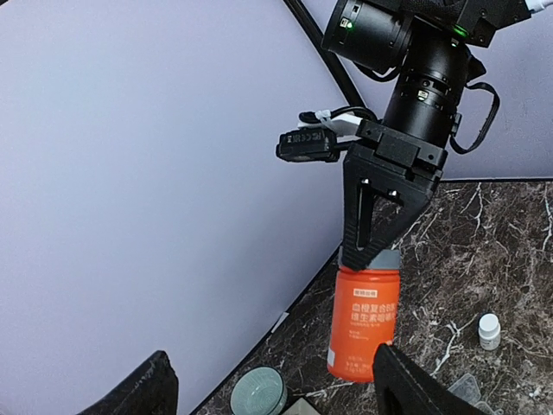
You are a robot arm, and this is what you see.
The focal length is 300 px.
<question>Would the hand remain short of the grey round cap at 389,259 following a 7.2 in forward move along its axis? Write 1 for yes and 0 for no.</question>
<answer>0</answer>
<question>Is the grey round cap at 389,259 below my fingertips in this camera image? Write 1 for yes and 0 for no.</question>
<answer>0</answer>
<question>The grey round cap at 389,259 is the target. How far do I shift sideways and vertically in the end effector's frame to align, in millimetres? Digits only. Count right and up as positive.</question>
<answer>(+85, -30)</answer>
